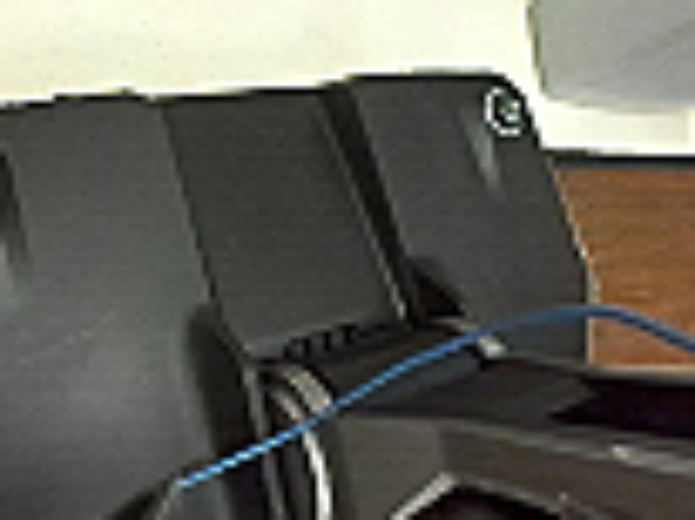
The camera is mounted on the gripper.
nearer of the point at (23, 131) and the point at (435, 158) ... The point at (23, 131).
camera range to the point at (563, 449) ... 27.0 cm.
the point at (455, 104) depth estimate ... 64.7 cm.
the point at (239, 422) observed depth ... 42.4 cm.
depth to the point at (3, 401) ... 38.3 cm.
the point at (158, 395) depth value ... 42.7 cm.
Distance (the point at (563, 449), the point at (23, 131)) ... 39.6 cm.
